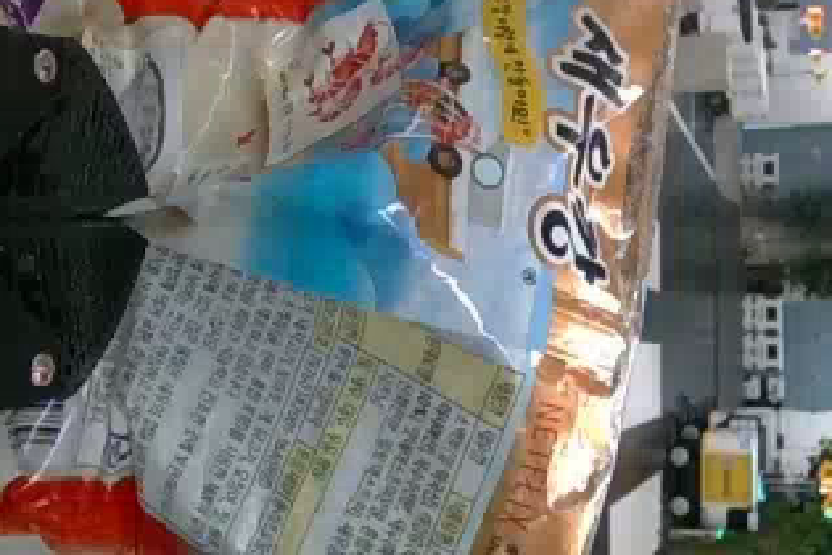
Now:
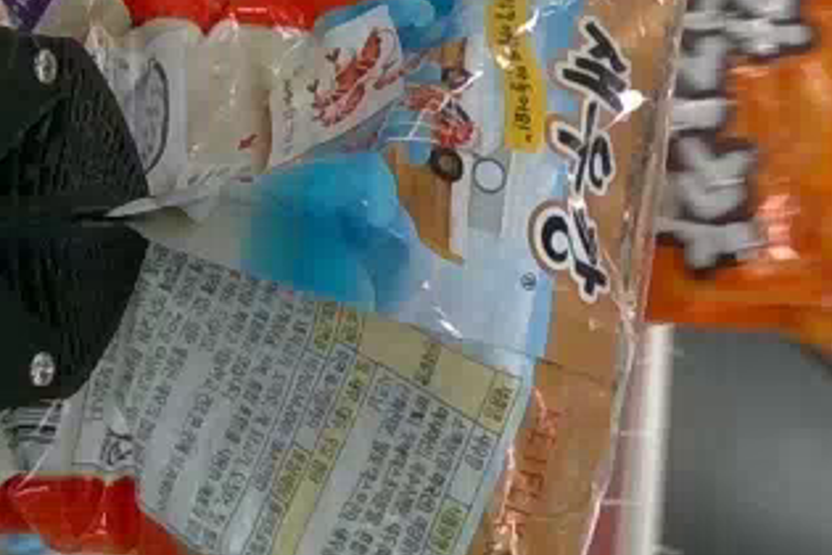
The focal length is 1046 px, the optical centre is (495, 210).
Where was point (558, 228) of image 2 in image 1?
moved
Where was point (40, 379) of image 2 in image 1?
on the gripper
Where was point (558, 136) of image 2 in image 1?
moved
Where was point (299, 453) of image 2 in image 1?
moved
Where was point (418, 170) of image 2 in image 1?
moved
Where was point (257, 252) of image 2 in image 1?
moved
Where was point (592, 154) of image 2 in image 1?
moved
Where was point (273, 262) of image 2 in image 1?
moved
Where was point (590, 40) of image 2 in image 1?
moved
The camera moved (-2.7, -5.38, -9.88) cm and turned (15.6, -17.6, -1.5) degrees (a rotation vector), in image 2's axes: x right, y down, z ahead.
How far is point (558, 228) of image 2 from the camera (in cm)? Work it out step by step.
Match in image 1: it moved, so can't triangulate
Depth ≈ 18.4 cm
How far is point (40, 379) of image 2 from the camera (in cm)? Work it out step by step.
Match in image 1: it moves with the camera, so can't triangulate
Depth ≈ 14.9 cm
